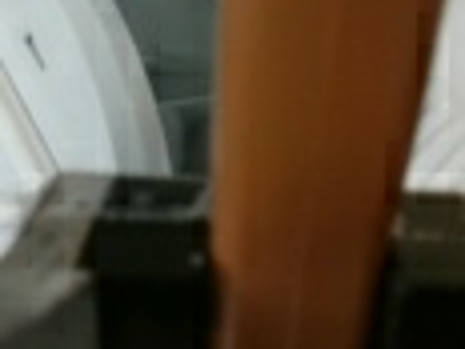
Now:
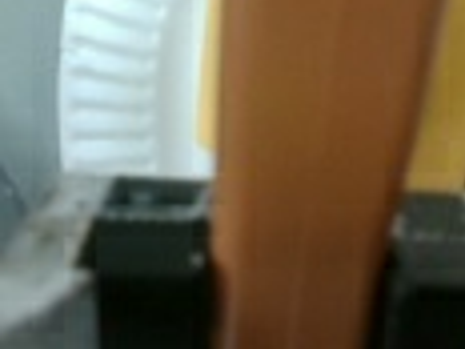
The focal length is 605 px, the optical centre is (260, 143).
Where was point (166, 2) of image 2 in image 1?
out of view
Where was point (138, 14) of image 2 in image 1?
out of view
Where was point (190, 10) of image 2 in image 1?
out of view
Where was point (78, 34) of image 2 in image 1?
out of view
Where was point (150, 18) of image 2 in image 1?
out of view
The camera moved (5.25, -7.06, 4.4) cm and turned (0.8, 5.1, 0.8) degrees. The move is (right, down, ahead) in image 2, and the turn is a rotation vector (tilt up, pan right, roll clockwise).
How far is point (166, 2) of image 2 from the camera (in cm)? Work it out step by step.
Same point in image 1: out of view, so can't triangulate
Depth ≈ 16.5 cm
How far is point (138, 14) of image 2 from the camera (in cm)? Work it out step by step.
Same point in image 1: out of view, so can't triangulate
Depth ≈ 16.7 cm
